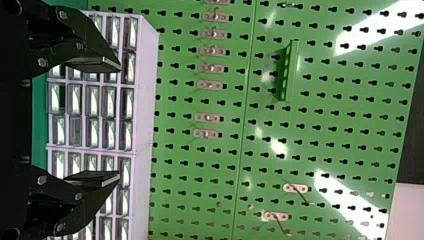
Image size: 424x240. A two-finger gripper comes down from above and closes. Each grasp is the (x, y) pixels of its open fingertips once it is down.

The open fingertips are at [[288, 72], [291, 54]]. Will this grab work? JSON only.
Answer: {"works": false, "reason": "too_narrow"}

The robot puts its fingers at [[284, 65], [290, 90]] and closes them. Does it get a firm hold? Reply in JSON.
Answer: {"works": false, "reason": "too_narrow"}

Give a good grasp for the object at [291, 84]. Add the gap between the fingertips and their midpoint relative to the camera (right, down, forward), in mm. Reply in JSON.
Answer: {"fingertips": [[278, 72], [297, 74]], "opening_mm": 57, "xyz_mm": [225, -146, 646]}

